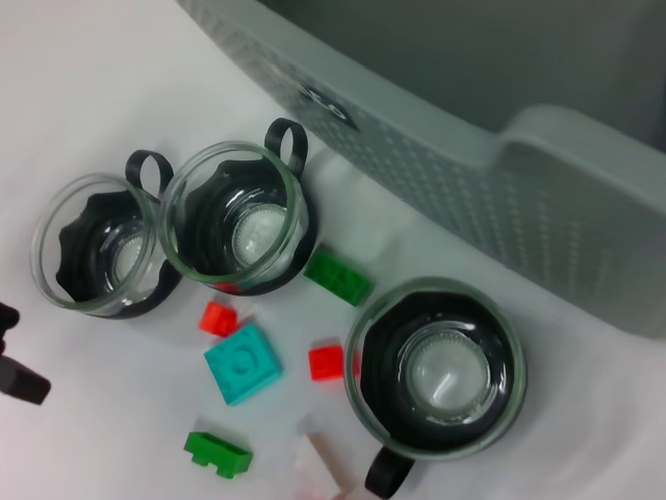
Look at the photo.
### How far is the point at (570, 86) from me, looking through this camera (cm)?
32cm

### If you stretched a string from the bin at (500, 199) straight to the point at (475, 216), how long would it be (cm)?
4cm

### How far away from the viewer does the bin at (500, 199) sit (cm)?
20cm

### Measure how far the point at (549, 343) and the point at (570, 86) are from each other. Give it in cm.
13cm

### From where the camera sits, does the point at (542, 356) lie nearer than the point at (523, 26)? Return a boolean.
true

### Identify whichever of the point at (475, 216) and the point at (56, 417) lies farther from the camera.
the point at (56, 417)

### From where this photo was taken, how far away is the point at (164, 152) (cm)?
39cm

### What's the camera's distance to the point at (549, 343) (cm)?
29cm

